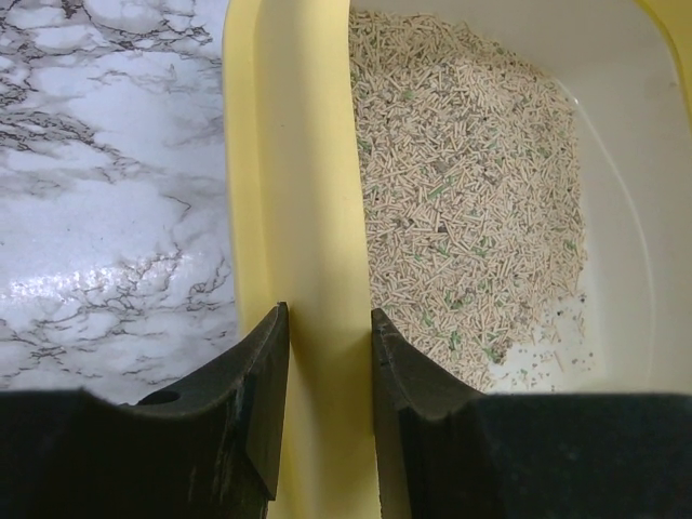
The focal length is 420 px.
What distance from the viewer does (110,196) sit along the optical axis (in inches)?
8.97

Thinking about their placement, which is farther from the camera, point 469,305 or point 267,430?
point 469,305

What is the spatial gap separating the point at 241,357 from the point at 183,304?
0.495 feet

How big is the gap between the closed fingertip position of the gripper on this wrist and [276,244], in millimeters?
34

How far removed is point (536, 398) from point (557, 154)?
302mm

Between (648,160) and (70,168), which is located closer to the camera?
(70,168)

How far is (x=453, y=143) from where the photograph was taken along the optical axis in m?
0.267

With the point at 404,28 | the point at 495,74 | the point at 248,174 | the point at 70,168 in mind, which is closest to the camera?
the point at 248,174

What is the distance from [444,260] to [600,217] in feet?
0.428

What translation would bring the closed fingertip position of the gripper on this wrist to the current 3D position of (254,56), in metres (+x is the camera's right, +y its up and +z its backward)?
(-0.032, 0.103, -0.022)

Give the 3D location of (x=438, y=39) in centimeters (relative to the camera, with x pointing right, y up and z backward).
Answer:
(5.3, 13.4, -25.0)

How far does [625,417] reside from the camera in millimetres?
33

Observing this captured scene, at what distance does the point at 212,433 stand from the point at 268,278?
0.347ft

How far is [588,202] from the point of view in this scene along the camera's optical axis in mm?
301

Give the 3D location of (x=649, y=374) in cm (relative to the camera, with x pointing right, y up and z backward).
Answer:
(20.8, -7.6, -29.0)

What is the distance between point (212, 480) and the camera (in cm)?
6.3

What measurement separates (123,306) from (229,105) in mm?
124

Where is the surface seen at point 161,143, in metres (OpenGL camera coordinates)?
(-0.106, 0.069, -0.239)

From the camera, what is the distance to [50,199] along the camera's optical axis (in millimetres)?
219

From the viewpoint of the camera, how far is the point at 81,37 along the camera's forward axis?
23.1 cm

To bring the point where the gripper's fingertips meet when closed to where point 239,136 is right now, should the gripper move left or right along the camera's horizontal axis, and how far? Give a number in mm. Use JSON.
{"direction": "left", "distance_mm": 38}

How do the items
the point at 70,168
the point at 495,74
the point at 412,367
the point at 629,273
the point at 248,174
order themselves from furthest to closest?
1. the point at 629,273
2. the point at 495,74
3. the point at 70,168
4. the point at 248,174
5. the point at 412,367

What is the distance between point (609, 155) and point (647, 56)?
64 mm

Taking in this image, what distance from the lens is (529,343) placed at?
29.0 centimetres

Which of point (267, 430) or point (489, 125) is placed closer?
point (267, 430)

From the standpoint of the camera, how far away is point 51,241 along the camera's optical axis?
0.711 feet

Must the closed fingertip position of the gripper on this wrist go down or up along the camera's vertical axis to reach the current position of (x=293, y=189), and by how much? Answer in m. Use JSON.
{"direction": "up", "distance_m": 0.044}
